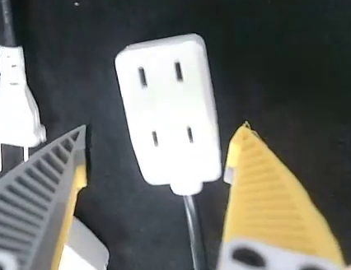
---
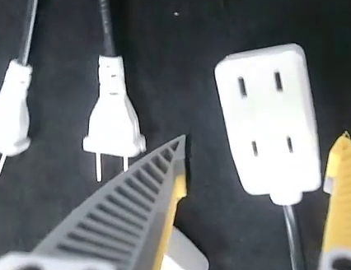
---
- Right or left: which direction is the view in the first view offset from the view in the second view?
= right
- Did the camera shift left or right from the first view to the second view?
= left
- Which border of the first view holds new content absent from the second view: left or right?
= right
